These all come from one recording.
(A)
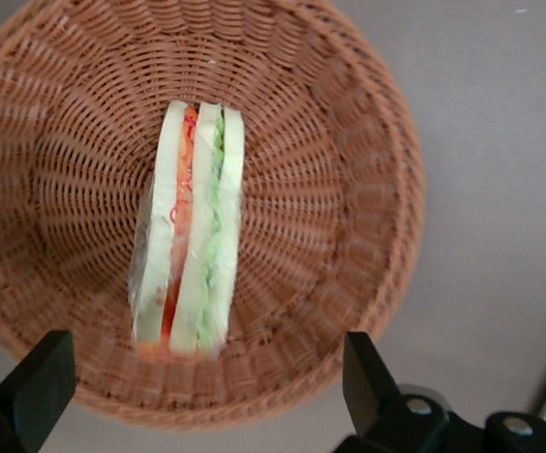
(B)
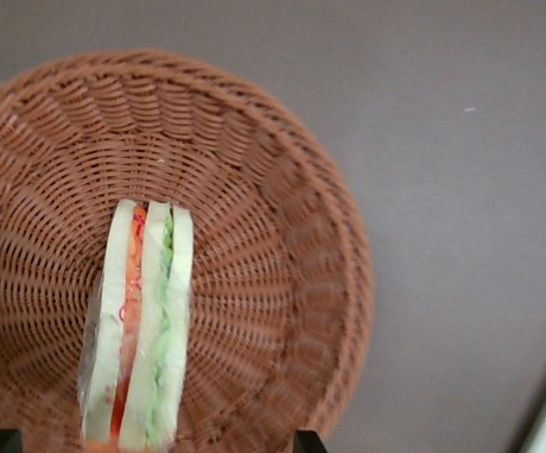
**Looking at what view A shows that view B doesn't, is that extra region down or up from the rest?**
down

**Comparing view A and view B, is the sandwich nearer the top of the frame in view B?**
no

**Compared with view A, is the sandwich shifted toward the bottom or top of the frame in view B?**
bottom

